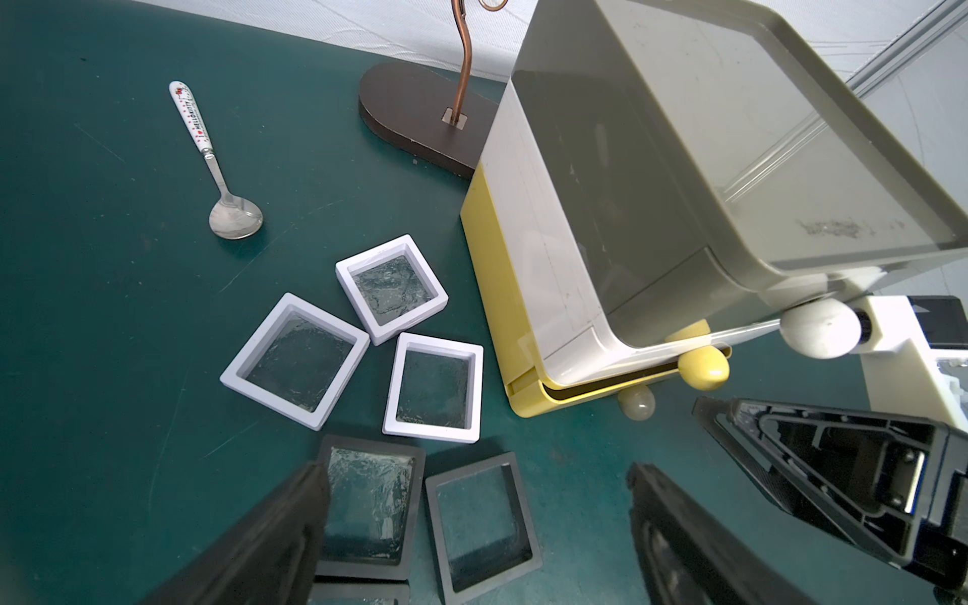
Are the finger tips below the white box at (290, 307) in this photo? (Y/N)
Y.
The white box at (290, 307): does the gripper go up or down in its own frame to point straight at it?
Move the gripper down.
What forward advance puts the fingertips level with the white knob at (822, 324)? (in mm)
Still 75 millimetres.
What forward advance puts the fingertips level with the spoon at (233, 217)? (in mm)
Still 202 millimetres.
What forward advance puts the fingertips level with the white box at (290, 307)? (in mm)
Still 158 millimetres.
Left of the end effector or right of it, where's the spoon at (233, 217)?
Left, as far as I can tell.
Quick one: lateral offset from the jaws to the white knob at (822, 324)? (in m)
From here, 0.163 metres to the right.
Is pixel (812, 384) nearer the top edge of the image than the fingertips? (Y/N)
Y.
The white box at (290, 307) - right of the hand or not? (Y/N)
N
